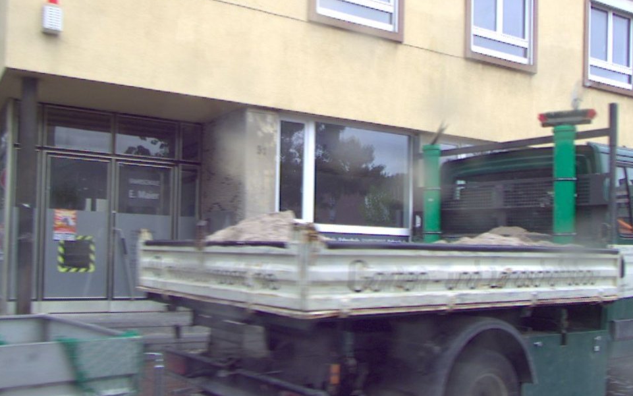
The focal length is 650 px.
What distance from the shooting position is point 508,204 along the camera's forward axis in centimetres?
619

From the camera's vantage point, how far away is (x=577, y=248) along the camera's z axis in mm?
5180

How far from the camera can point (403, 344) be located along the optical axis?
14.0 feet

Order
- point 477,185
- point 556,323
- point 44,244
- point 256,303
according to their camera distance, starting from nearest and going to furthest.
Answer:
point 256,303 < point 556,323 < point 477,185 < point 44,244

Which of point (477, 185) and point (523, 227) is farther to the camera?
point (477, 185)

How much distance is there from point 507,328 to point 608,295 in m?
0.91

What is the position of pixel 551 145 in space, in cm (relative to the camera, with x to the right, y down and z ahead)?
(194, -41, 561)

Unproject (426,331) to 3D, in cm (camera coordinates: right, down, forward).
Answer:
(72, 85, 434)

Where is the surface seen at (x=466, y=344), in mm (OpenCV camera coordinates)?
(986, 943, 4354)

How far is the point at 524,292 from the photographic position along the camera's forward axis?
4603mm

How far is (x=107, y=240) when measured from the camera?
9.25 m

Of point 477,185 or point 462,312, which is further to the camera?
point 477,185

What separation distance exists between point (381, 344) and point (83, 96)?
231 inches

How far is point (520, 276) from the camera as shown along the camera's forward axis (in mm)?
4573

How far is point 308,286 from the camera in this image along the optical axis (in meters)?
3.48

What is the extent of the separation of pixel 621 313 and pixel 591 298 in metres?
0.75

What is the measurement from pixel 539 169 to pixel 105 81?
5113 mm

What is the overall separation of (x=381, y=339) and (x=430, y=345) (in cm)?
36

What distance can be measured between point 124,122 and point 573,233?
7.42 meters

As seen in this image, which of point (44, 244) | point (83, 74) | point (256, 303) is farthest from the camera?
point (44, 244)

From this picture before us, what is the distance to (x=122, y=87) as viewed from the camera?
821cm

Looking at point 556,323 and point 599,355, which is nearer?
point 556,323

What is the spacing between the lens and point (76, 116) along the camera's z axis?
10.2 m
